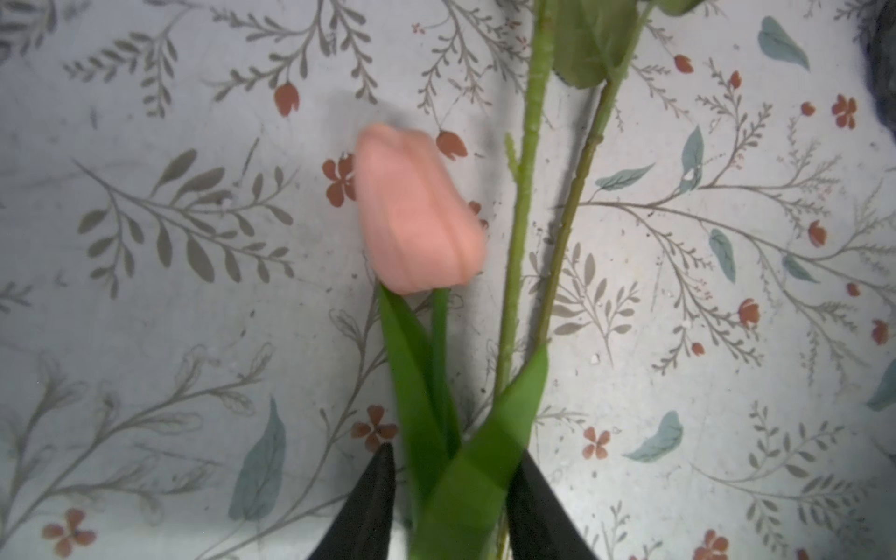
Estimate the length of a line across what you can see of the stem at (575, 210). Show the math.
True size: about 10.4 cm
Edges: (538, 326), (629, 43)
Size in pixels = sqrt((629 - 538)^2 + (326 - 43)^2) = 297 px
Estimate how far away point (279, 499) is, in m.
0.10
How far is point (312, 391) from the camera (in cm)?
10.2
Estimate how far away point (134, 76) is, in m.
0.10
